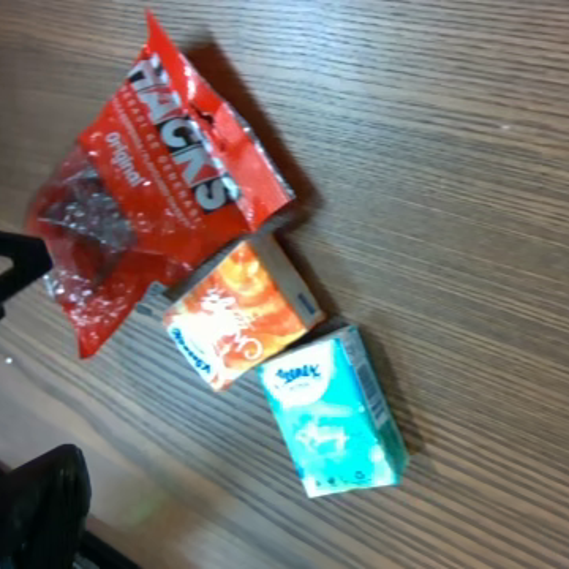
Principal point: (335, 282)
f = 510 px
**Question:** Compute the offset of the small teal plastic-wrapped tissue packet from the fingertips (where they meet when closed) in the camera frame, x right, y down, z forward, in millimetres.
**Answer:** (-7, 10, 142)

